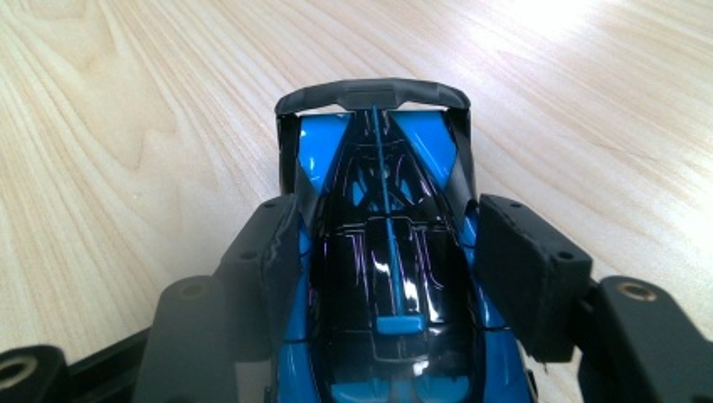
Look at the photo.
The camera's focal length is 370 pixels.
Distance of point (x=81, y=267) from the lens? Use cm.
13 cm
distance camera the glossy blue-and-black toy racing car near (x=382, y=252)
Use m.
0.08 m
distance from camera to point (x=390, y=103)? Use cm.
12 cm
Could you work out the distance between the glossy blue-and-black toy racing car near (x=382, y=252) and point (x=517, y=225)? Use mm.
29 mm
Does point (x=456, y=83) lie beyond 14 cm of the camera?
yes
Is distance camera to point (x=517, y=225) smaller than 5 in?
yes
